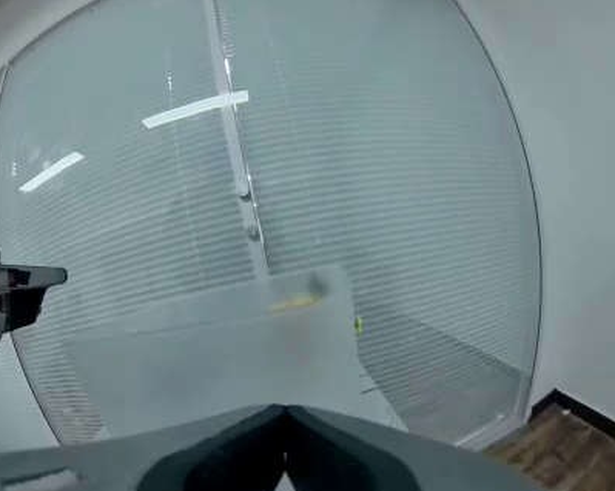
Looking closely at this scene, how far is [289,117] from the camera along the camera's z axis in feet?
2.136

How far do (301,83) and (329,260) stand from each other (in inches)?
21.31

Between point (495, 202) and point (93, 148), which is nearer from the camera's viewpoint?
point (93, 148)

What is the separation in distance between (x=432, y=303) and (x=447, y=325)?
0.354 feet

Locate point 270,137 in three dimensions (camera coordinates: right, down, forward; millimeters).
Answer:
(-100, -308, 642)

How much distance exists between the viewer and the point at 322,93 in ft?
2.186

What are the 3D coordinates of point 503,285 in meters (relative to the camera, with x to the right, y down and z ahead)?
(0.735, 0.119, 0.732)

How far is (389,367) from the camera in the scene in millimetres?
665

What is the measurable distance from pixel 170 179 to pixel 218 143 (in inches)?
6.70

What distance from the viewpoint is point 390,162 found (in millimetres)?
684

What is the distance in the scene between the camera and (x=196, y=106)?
24.50 inches

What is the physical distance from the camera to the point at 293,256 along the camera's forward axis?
0.637 meters

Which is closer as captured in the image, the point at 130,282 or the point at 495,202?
the point at 130,282

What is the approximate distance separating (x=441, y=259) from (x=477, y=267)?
16.0cm

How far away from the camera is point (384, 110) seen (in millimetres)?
688

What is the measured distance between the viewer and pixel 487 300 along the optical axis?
0.720 meters

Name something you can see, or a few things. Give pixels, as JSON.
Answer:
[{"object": "basket", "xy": [210, 345]}]
